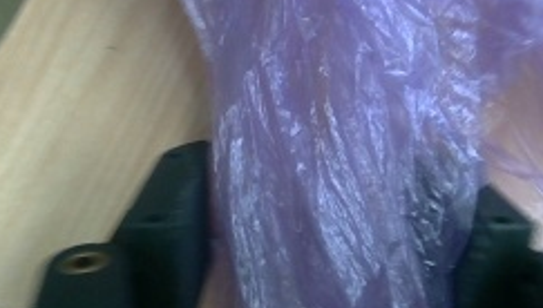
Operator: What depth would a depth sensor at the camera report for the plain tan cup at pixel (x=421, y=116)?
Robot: no plain tan cup in this image
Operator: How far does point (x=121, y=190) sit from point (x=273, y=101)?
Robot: ~43 millimetres
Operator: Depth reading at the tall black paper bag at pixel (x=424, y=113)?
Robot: no tall black paper bag in this image
